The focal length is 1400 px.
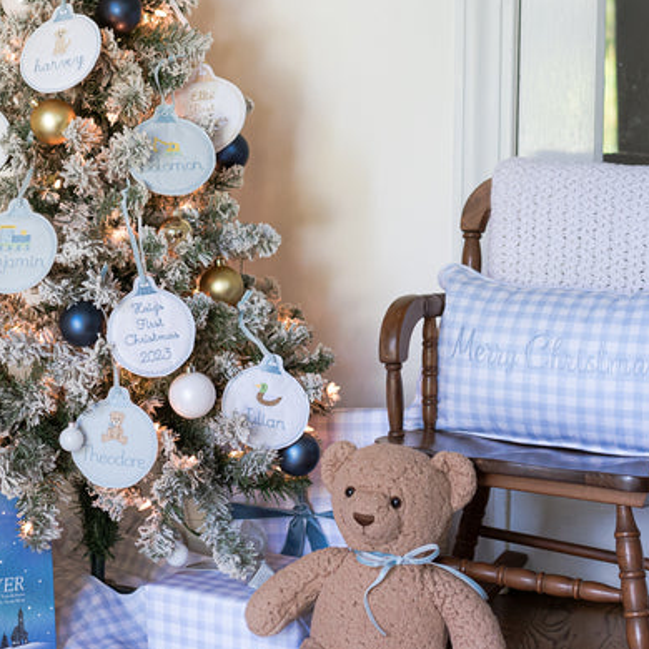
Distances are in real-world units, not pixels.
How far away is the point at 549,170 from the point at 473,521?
57 cm

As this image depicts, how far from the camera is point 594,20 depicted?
7.85 ft

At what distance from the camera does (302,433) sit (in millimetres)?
2087

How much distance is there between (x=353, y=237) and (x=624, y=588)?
0.89m

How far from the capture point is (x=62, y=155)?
209 cm

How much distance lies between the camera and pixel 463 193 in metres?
2.47

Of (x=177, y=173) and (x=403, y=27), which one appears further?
(x=403, y=27)

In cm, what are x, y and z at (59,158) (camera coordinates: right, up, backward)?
(-40, 25, -210)

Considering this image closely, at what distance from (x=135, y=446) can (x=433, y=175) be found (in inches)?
31.9

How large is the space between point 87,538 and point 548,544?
73 cm

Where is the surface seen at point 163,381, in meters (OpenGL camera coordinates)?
(-0.24, -0.09, -2.11)

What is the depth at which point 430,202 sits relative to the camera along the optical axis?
98.5 inches

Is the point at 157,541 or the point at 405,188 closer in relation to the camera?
the point at 157,541

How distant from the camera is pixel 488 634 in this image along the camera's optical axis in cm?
186

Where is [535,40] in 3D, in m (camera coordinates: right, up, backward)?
(0.36, 0.49, -2.42)

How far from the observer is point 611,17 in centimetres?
239

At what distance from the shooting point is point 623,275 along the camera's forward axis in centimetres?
218

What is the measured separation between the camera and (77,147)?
201cm

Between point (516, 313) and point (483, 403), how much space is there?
0.46 ft

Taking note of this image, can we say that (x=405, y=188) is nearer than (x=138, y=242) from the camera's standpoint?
No

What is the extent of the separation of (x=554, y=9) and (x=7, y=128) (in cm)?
98
